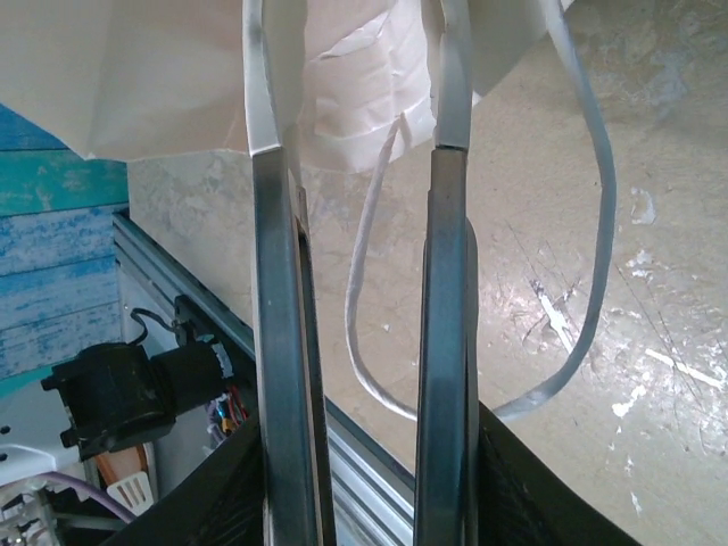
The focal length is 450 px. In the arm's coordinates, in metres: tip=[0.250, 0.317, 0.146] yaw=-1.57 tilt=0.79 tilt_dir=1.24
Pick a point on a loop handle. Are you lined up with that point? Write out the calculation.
Loop handle: pixel (606, 228)
Spot straight below the gripper: (593, 286)
Error right in the image ~ 0.002 m
Error up in the image ~ 0.026 m
Image right, in the arm's axes = (cos(yaw), sin(yaw)) = (cos(-1.57), sin(-1.57)) = (0.001, -1.000)
Image up, in the arm's axes = (-sin(yaw), cos(yaw)) = (1.000, 0.001)
Move = error right * image right + error up * image up = 0.002 * (0.001, -1.000) + 0.026 * (1.000, 0.001) = (0.026, -0.002) m
Target = tip + move = (0.250, 0.317) + (0.026, -0.002) = (0.276, 0.315) m
Length of the move = sqrt(0.026**2 + (-0.002)**2) = 0.026 m
Lined up (within 0.02 m)? 0.026 >= 0.02, so no
